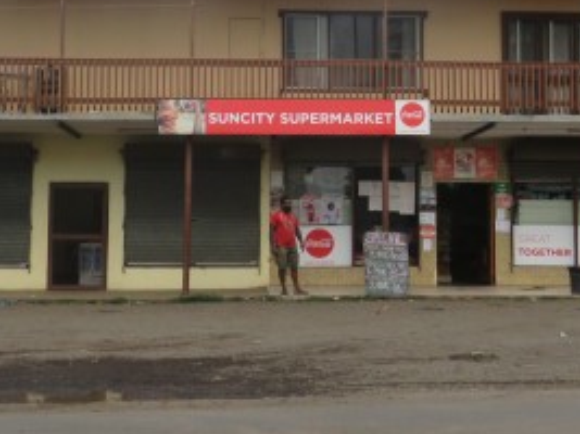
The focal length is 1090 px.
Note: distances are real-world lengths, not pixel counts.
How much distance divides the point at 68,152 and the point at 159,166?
1.82 meters

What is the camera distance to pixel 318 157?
21484 mm

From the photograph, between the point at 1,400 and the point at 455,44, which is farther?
the point at 455,44

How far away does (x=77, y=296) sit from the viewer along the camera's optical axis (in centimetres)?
1961

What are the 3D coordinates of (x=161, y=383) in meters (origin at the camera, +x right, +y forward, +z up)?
(-1.23, 10.62, -1.59)

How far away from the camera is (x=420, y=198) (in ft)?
71.1

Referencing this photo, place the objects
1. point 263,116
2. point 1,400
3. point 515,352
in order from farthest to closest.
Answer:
point 263,116, point 515,352, point 1,400

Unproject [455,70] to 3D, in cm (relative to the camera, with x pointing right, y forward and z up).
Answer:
(318, 2079, 282)

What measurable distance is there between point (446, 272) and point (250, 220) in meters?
4.28

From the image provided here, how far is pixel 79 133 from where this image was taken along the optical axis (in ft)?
68.3

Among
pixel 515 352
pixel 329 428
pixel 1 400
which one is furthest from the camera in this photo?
pixel 515 352

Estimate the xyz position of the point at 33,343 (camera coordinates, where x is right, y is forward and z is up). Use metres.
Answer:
(-3.11, 13.37, -1.53)

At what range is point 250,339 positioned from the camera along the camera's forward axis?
13.8 meters

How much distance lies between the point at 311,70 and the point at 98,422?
45.1 feet

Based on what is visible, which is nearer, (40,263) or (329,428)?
(329,428)

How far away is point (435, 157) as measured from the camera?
21.7 meters

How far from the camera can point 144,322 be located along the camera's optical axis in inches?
614

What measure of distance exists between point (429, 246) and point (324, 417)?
13137mm

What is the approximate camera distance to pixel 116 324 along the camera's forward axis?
50.3ft

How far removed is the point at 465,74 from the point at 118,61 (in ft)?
21.7

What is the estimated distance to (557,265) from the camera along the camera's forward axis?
21.9m

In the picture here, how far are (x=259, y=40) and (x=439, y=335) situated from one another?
368 inches

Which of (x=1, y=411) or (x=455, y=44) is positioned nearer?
(x=1, y=411)
